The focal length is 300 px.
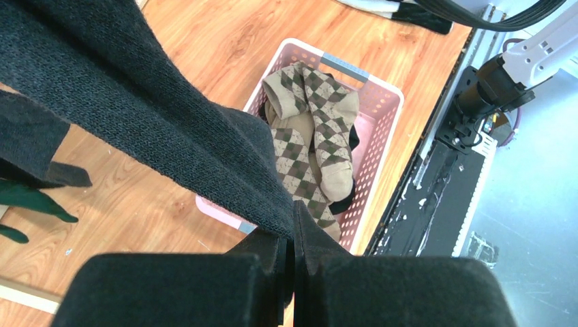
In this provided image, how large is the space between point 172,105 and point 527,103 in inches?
30.02

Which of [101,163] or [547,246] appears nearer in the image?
[101,163]

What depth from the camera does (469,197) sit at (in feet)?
1.705

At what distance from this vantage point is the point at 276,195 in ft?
0.345

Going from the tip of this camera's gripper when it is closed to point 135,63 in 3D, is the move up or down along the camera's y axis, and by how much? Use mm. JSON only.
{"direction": "up", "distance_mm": 45}

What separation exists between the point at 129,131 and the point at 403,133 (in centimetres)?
52.8

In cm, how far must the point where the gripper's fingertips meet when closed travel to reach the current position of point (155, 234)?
33.9

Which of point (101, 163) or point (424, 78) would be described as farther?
point (424, 78)

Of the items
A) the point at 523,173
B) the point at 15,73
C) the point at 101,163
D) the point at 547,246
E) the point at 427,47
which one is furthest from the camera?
the point at 427,47

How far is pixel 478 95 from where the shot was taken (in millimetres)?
516

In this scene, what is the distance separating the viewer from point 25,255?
37.9 centimetres

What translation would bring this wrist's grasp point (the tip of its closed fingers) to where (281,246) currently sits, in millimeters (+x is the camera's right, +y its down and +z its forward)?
(-3, 5, -63)

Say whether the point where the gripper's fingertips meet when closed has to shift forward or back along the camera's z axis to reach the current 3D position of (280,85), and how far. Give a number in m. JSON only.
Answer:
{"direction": "forward", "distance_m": 0.276}

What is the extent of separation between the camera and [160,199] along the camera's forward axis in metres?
0.430

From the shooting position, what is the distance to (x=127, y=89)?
0.074 metres

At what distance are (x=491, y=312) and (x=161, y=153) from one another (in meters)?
0.074

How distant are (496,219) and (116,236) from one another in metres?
0.617

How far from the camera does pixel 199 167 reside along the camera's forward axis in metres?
0.082

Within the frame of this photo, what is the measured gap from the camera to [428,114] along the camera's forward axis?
1.846ft

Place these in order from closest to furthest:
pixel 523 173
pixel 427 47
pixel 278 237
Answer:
1. pixel 278 237
2. pixel 523 173
3. pixel 427 47

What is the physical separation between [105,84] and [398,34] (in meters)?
0.655

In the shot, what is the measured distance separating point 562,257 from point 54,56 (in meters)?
0.725

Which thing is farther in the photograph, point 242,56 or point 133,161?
point 242,56

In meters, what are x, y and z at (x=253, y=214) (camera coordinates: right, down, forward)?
(-0.013, 0.015, 0.091)

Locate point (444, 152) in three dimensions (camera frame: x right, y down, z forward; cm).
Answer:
(27.8, -2.7, 54.1)

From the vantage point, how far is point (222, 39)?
0.531m

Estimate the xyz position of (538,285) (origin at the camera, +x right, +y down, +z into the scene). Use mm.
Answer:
(414, 201, 494)
